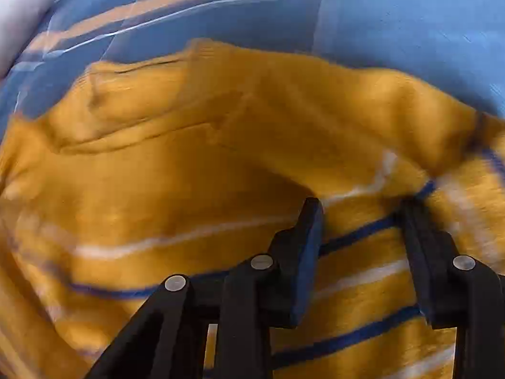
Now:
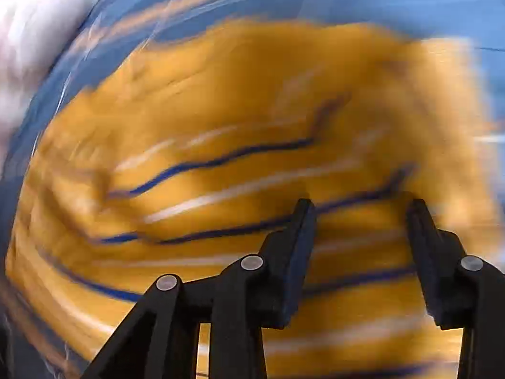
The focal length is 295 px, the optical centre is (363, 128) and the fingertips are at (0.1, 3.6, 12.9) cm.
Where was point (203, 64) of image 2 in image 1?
[179, 98]
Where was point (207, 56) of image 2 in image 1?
[184, 87]
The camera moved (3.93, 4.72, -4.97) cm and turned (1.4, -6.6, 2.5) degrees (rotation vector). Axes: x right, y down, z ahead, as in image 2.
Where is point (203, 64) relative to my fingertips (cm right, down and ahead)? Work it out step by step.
Same point in image 1: (179, 98)
Lens distortion: too large to triangulate
Depth by eye ≈ 22.7 cm
Right of the camera ≈ -14.1 cm
Down from the camera ≈ -5.6 cm
From the fingertips = (right, down, depth) - fingertips = (-14.1, -5.6, 22.7) - (0.1, 3.6, 12.9) = (-14.2, -9.2, 9.8) cm
Between the fingers? no
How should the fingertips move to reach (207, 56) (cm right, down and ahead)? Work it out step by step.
Same point in image 1: (184, 87)
Lens distortion: too large to triangulate
Depth by eye ≈ 23.0 cm
Right of the camera ≈ -13.8 cm
Down from the camera ≈ -6.4 cm
From the fingertips = (right, down, depth) - fingertips = (-13.8, -6.4, 23.0) - (0.1, 3.6, 12.9) = (-13.9, -10.0, 10.1) cm
Between the fingers? no
